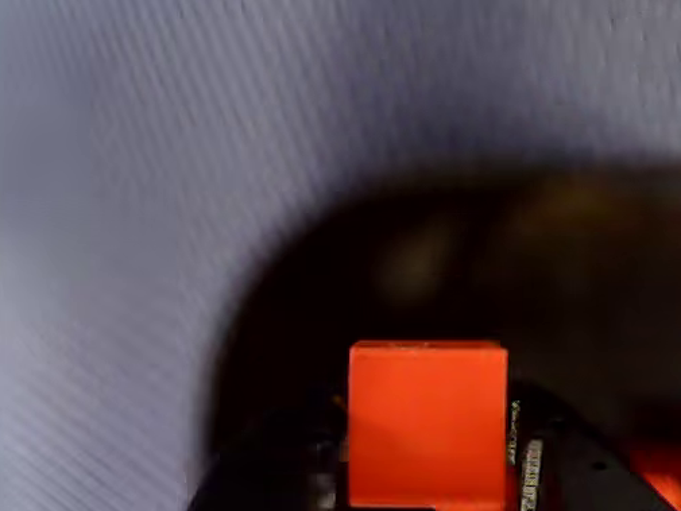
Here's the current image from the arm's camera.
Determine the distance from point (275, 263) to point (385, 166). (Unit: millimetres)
45 millimetres
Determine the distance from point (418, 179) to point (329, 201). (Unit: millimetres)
27 millimetres
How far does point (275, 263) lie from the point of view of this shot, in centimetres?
22.6 centimetres
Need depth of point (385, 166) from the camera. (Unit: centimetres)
21.4 centimetres
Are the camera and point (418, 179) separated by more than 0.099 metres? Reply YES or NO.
YES
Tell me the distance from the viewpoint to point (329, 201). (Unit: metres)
0.220 metres
